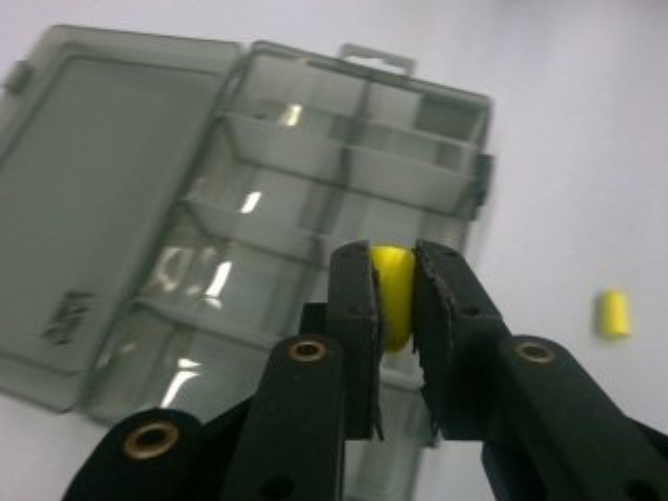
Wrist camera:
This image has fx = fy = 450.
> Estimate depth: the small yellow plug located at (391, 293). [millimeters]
98 millimeters
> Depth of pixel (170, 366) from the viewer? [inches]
8.7 inches
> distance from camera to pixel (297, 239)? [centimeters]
21.3 centimeters
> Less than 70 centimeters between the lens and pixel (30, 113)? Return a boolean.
true
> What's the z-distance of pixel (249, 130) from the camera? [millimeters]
232 millimeters
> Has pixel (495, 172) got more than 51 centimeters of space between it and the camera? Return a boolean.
false
